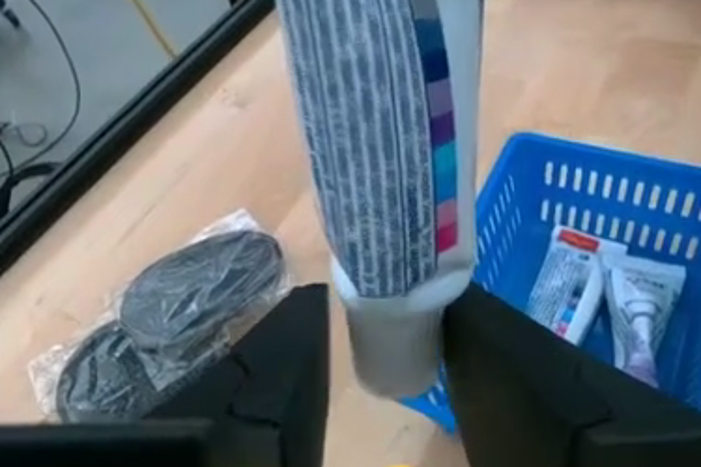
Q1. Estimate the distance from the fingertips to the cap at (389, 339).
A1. about 1.6 centimetres

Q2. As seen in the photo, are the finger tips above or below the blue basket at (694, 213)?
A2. below

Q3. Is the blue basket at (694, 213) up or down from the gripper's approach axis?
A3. down

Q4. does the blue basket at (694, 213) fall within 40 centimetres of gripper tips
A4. yes

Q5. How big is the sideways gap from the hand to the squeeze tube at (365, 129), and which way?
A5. left 0.5 centimetres

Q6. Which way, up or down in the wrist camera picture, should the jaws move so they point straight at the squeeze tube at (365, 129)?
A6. up

